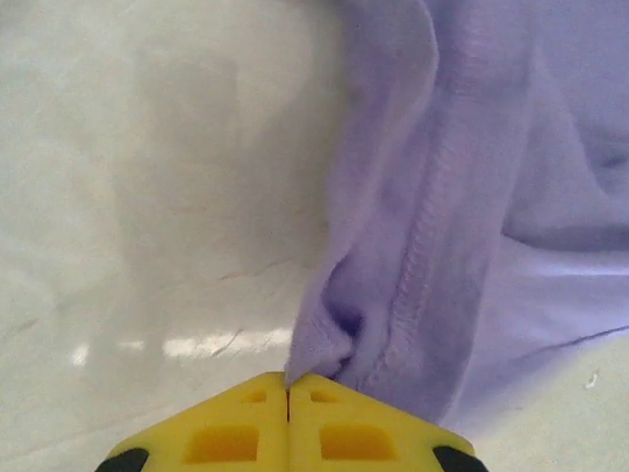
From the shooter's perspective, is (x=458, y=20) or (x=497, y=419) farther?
(x=497, y=419)

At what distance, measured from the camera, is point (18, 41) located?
4.90 inches

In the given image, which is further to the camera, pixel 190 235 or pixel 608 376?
pixel 608 376

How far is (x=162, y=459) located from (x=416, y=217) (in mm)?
119

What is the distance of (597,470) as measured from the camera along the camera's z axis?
0.795 ft

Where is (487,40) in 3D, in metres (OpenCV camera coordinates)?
(0.058, -0.066, 0.155)

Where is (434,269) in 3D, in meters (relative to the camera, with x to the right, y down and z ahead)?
(0.042, 0.012, 0.165)

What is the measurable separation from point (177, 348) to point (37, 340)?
47 millimetres

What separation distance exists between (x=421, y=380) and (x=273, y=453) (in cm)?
12.2

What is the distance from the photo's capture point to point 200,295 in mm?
161

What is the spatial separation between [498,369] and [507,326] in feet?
0.075

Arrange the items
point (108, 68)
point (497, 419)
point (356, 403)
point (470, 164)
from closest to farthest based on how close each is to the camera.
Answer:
1. point (356, 403)
2. point (108, 68)
3. point (470, 164)
4. point (497, 419)

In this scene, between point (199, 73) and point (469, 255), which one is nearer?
point (199, 73)

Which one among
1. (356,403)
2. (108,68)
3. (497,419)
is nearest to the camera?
(356,403)

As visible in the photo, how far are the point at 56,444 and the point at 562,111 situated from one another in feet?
0.738

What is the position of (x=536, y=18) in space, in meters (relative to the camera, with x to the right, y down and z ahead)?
(0.077, -0.076, 0.161)

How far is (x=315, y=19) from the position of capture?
14.4 cm

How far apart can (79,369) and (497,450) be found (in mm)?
188

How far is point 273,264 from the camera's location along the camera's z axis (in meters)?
0.165

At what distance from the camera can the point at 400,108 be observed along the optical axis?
150 millimetres

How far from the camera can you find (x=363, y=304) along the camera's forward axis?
154 mm

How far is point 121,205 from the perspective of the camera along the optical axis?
0.477ft

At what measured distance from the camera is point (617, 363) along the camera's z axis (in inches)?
8.83
